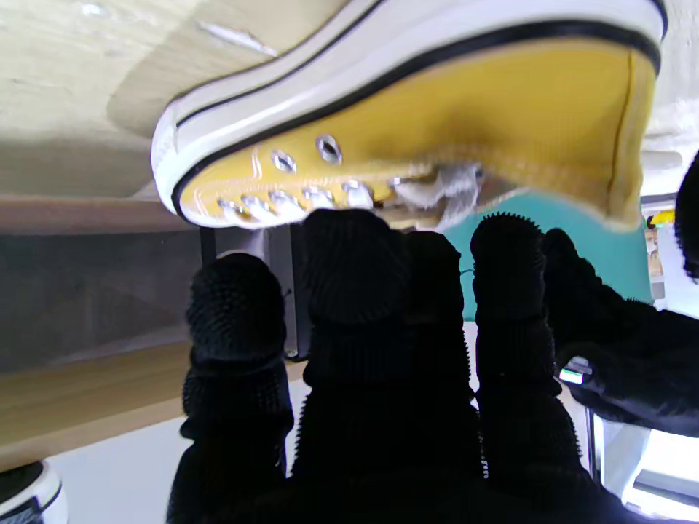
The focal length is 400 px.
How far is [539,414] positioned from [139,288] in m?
0.47

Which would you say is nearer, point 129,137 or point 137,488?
point 129,137

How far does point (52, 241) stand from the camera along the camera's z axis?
1.396 feet

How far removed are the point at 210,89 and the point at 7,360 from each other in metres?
0.39

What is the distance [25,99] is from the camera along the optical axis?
0.17m

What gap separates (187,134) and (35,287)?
35.4 centimetres

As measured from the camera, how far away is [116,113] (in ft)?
0.62

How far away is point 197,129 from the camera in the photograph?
0.15 meters

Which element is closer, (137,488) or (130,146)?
(130,146)

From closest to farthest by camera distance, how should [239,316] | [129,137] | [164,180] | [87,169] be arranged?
[239,316] → [164,180] → [129,137] → [87,169]

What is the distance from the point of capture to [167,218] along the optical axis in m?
0.47

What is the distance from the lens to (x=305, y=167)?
0.445 ft

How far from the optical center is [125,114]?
0.628 ft

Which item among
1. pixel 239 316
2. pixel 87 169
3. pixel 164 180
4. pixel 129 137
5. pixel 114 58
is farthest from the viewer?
pixel 87 169

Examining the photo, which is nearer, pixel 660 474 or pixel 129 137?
pixel 129 137

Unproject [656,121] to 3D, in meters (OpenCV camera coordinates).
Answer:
(0.207, -0.095, 0.242)

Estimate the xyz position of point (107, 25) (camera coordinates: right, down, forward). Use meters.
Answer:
(-0.069, -0.068, 0.123)

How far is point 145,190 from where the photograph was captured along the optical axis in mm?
353

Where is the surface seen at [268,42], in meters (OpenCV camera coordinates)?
(-0.026, -0.072, 0.134)

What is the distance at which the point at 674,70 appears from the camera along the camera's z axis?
6.52 inches

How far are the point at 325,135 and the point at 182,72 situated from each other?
0.223ft

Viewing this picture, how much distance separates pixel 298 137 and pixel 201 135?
0.150 feet
